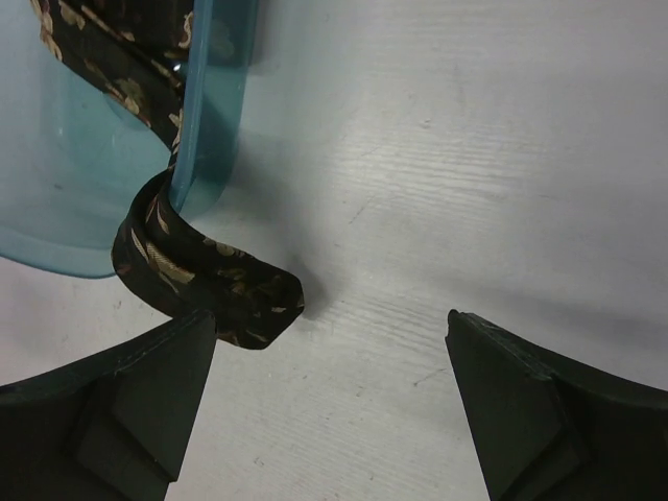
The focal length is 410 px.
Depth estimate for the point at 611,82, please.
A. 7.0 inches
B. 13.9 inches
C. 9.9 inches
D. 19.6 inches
A.
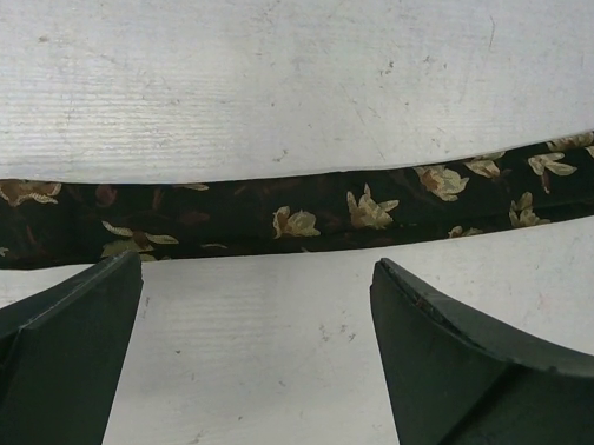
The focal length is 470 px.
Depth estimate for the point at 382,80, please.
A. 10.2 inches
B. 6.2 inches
A.
